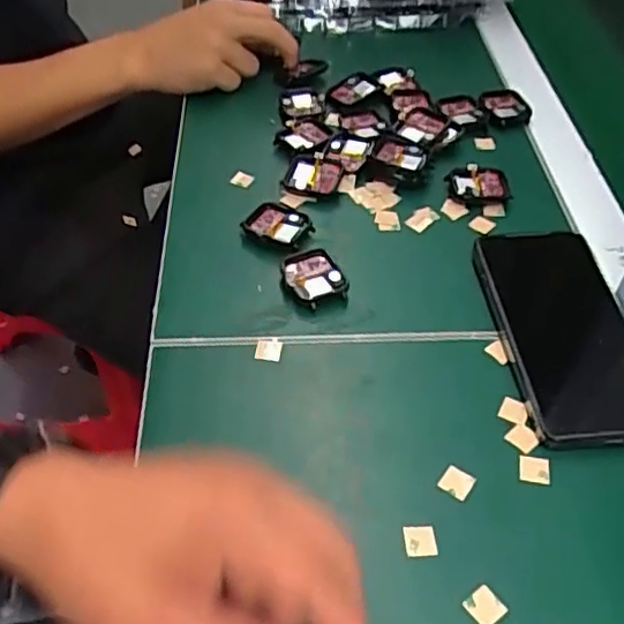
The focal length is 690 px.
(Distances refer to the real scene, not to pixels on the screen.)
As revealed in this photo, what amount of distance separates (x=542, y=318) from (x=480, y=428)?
0.15 meters

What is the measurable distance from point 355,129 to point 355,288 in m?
0.18

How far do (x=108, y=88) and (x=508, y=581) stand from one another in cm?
52.6

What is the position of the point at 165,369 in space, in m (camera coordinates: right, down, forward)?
(-0.091, 0.036, 0.426)

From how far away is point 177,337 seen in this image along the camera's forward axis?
43.1cm

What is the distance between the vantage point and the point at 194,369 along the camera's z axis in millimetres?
425

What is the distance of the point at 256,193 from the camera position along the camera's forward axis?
1.768 ft

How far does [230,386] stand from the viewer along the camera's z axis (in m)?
0.42

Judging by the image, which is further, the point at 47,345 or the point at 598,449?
the point at 47,345

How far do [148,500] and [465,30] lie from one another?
625mm

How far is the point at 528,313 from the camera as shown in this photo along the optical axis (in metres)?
0.51

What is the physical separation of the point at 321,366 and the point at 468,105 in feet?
1.00

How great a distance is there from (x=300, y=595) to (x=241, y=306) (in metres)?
0.23

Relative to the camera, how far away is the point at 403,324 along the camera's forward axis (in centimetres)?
44.6

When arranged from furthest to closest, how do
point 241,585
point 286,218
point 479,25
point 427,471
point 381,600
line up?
1. point 479,25
2. point 286,218
3. point 427,471
4. point 381,600
5. point 241,585

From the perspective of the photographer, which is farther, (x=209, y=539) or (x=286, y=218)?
(x=286, y=218)

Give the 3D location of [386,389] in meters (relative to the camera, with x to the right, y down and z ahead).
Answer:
(0.045, 0.047, 0.418)

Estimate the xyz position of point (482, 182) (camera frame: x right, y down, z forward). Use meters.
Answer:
(0.129, -0.098, 0.529)

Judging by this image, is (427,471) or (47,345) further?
(47,345)

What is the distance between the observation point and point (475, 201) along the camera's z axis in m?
0.52

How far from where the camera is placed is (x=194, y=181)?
1.797 ft

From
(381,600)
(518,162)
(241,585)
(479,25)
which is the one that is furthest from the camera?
(479,25)

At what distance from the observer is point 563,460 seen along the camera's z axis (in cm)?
38.4
